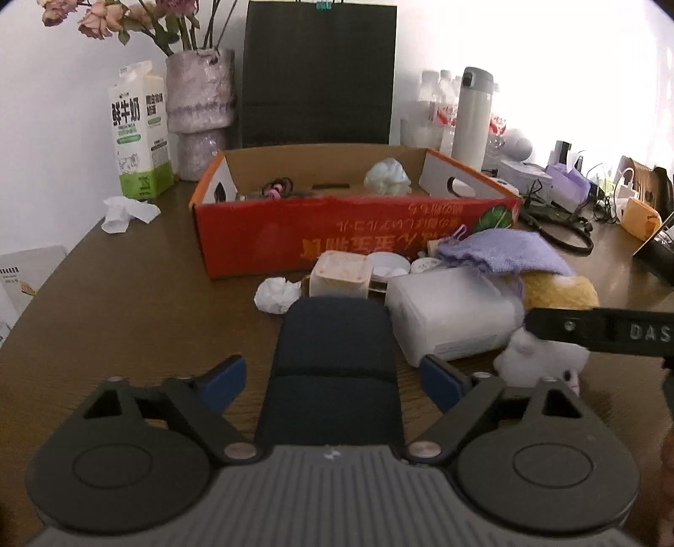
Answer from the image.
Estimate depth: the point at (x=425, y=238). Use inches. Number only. 11.2
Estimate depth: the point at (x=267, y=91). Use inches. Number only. 17.1
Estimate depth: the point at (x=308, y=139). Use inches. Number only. 19.4
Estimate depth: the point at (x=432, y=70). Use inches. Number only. 20.9
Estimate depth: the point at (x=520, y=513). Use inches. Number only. 1.4
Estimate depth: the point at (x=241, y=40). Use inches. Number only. 17.1
